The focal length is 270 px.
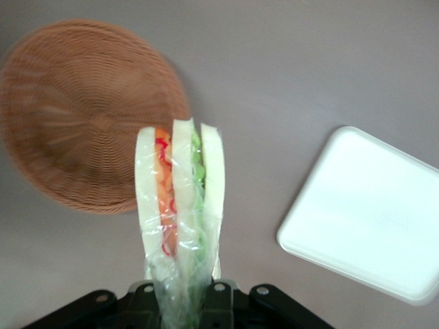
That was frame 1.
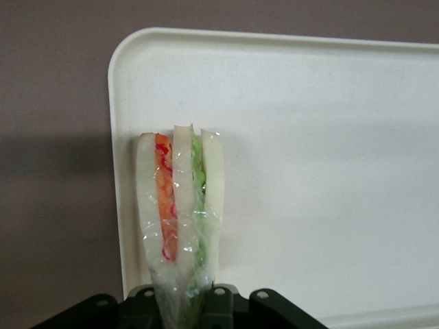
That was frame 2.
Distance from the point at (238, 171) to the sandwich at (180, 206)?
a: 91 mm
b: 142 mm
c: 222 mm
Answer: a
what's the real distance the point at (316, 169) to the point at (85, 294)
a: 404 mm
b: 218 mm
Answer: b
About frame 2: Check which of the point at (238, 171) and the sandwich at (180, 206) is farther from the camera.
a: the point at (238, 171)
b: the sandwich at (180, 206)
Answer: a
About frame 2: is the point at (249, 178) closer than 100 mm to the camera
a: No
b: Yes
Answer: a
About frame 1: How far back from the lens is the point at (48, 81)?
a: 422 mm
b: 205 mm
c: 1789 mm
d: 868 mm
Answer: a
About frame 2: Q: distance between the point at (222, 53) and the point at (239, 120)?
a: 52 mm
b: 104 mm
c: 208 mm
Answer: a
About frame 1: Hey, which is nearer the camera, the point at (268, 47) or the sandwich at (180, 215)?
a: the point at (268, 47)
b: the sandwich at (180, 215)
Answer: b
